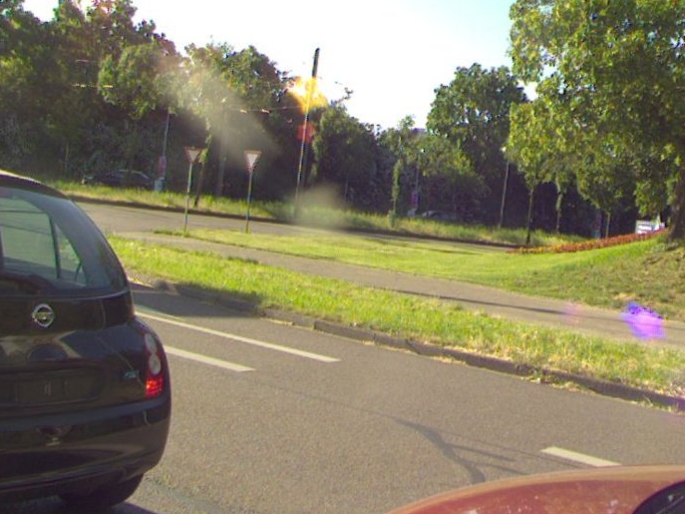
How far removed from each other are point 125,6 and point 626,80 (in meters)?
66.4

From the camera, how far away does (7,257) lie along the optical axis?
399 cm

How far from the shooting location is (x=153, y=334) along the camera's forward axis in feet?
15.0

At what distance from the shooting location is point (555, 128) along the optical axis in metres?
23.0

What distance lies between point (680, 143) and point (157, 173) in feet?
190

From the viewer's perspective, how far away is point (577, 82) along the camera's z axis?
65.7ft

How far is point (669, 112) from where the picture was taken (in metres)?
21.8

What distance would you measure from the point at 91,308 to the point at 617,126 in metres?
19.2

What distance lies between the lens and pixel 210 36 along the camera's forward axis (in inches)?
1839

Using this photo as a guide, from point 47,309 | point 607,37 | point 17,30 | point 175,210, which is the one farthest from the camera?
point 17,30

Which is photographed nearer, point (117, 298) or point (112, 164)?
point (117, 298)

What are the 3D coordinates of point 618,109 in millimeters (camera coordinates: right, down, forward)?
(5985, -3071, 20730)

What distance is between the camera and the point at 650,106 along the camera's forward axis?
839 inches

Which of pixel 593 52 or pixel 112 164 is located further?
pixel 112 164

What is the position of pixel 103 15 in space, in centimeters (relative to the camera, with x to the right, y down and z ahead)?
(-1837, -1806, 7790)

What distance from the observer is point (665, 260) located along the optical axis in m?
22.7

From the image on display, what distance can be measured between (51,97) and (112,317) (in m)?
75.8

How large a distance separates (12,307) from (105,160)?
74178mm

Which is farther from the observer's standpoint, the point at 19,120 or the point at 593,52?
the point at 19,120

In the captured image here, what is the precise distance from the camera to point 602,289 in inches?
841

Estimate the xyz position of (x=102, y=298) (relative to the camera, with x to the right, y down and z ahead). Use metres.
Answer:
(-1.02, 0.17, 4.35)

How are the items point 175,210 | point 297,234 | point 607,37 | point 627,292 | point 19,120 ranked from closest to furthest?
point 607,37, point 627,292, point 297,234, point 175,210, point 19,120

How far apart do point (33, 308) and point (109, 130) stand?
74501 mm
